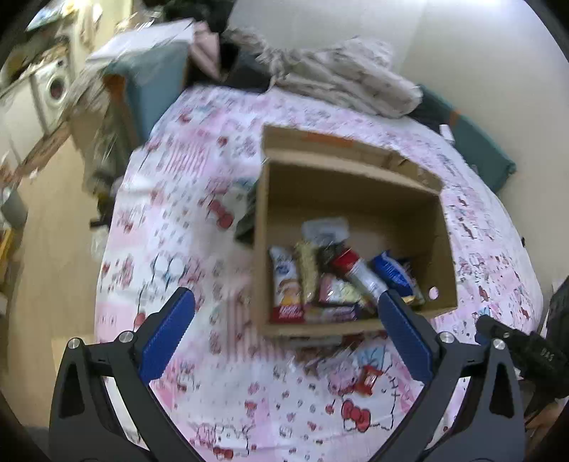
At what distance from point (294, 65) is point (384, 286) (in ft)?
3.37

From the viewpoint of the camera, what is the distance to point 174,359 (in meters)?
0.20

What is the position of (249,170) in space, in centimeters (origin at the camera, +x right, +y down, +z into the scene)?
(-7.6, -12.0, 43.9)

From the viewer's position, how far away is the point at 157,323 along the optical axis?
73 millimetres

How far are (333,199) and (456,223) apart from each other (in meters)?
0.43

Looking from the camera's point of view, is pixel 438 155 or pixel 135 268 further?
pixel 438 155

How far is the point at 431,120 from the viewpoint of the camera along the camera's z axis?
1.01 metres

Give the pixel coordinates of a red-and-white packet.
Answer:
(285, 284)

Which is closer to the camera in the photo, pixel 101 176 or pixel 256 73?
pixel 101 176

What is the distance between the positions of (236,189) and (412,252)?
1.107 ft

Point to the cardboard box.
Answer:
(356, 171)

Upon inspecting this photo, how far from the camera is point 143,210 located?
1.067ft

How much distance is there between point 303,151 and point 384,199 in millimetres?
183

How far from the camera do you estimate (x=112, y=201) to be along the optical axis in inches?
19.87

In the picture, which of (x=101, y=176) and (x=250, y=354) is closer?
(x=250, y=354)

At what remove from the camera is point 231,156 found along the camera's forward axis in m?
0.45

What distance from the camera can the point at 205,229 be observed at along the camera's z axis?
1.070ft

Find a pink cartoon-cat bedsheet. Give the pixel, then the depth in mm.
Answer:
(171, 256), 286 mm

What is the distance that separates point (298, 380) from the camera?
0.742 ft

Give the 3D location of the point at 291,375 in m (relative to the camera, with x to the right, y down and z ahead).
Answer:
(0.006, 0.184, 0.228)
